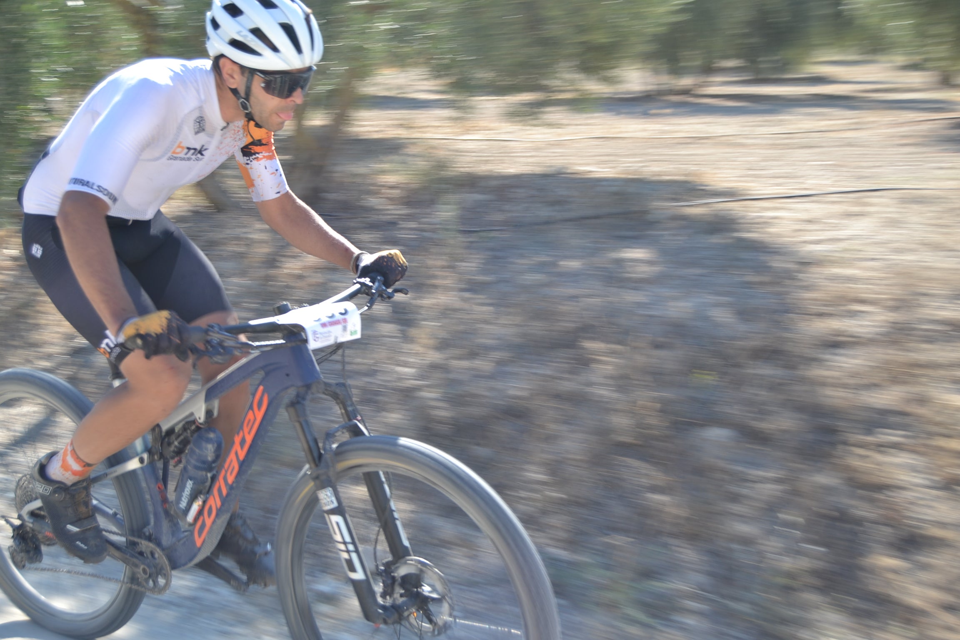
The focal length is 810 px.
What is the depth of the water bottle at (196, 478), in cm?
268.0
